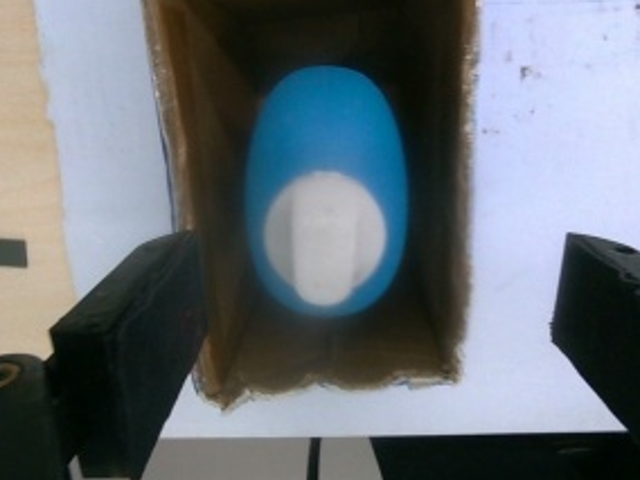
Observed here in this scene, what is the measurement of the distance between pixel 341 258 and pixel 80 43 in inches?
10.29

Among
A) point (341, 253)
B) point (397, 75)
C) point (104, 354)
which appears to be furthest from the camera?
point (397, 75)

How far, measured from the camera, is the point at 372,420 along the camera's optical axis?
1.265 feet

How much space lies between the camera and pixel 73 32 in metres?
0.30

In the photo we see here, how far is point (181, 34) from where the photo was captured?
0.558ft

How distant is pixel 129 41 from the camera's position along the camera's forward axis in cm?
30.6

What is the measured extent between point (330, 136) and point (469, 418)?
0.30 metres

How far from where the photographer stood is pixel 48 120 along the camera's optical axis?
0.33 m

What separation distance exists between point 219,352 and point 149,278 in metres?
0.12

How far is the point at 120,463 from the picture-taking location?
0.07 metres

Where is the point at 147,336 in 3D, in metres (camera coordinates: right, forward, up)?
(-0.027, 0.077, -0.015)

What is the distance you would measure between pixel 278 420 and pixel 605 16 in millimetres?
361

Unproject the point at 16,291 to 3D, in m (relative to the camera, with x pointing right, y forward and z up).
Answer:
(-0.224, 0.366, -0.038)

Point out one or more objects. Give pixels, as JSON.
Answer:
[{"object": "blue bottle", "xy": [325, 199]}]

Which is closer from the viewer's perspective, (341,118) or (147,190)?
(341,118)

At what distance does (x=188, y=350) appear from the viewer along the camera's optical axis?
9.3 cm

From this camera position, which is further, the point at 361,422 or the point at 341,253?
the point at 361,422

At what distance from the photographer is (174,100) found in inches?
6.35
